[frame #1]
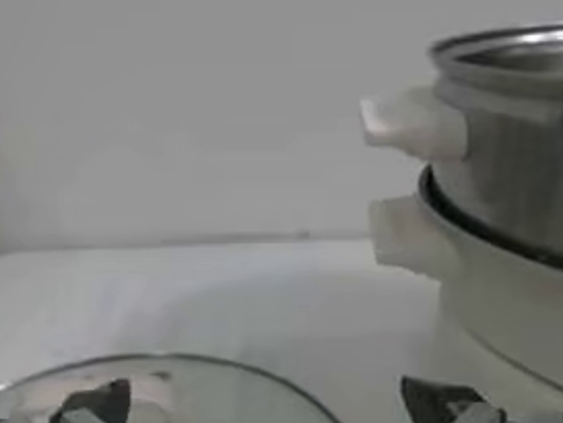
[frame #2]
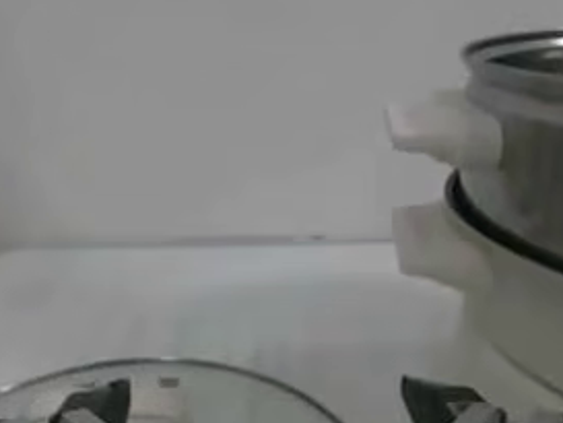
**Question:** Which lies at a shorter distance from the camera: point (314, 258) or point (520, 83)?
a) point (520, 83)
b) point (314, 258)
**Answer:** a

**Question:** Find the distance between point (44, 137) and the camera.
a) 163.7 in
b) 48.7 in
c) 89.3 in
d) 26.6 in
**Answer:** d

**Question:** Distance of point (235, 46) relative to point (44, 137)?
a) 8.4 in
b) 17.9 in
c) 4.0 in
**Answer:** a

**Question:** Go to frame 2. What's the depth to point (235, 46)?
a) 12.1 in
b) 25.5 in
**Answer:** b

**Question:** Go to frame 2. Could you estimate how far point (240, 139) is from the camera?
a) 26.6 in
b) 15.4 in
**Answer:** a

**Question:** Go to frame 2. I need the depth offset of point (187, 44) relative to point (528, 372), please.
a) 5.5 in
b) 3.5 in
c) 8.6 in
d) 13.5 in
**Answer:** d

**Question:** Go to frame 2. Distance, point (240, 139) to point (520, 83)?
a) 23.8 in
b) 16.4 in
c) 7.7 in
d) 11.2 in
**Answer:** b

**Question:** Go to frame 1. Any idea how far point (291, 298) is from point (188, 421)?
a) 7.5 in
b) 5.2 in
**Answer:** a

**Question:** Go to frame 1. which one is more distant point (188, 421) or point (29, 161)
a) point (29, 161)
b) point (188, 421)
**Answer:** a

